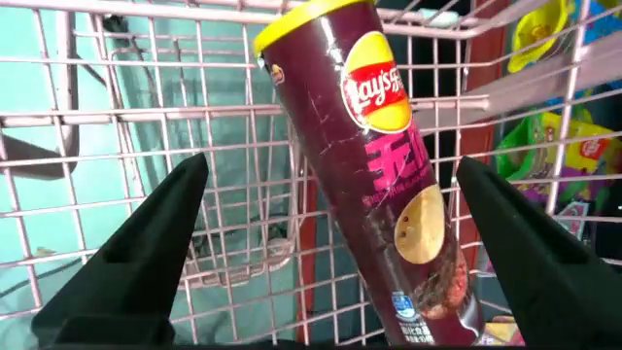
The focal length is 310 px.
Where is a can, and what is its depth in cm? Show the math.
Location: (389, 165)
Endpoints: (326, 195), (428, 159)
Span in the image = √((428 - 326)² + (195 - 159)²) = 108 px
True span ≈ 5.9 cm
Distance from the camera = focal length × true span / span in the image = 310 × 5.9 / 108 = 16.9 cm
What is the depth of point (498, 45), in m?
0.32
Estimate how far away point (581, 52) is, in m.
0.20
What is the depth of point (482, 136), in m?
0.34
